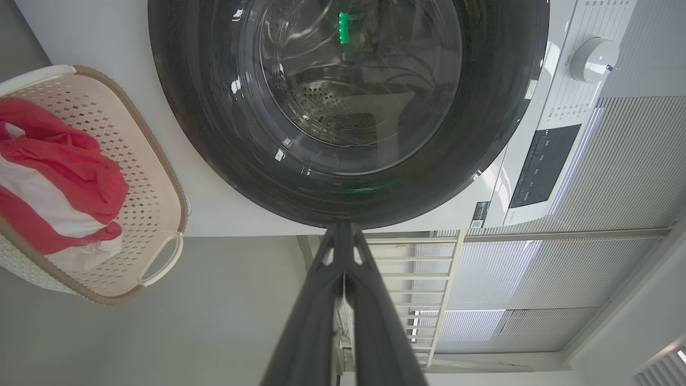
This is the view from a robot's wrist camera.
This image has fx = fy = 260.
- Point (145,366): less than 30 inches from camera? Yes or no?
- yes
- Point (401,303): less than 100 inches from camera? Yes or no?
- yes
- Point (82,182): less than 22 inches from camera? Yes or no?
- yes
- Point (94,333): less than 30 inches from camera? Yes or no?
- yes
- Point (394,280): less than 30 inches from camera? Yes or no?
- no
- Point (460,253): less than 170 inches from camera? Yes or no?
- yes
